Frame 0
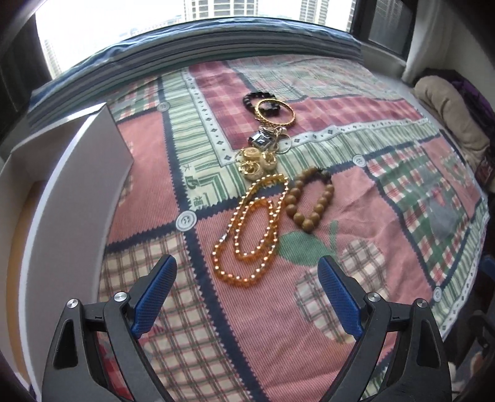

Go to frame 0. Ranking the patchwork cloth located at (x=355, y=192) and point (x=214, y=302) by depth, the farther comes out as the patchwork cloth located at (x=355, y=192).
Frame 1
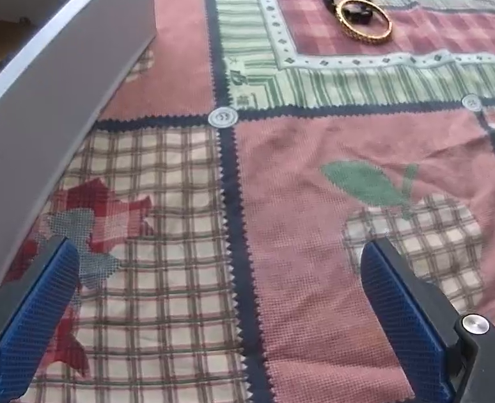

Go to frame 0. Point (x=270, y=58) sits 42.1 cm from the camera.
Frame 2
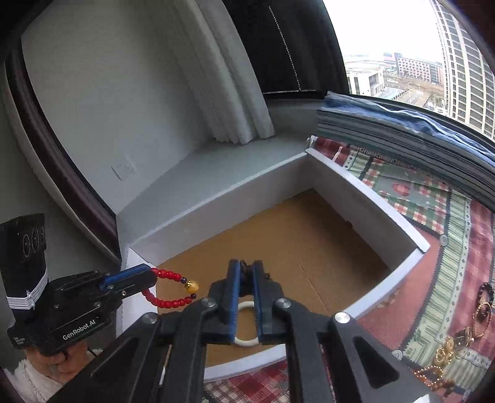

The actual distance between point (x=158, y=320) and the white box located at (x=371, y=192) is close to 30.7 cm.
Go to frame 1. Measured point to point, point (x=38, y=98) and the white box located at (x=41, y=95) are 0.3 cm apart.
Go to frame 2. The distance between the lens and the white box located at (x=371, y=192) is 24.8 cm.
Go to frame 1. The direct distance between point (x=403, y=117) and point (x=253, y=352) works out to 23.1 cm.
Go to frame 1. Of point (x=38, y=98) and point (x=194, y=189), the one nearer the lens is point (x=38, y=98).
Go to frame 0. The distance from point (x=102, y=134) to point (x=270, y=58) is 48.6 cm.
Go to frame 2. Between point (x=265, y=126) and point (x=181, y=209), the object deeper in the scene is point (x=265, y=126).
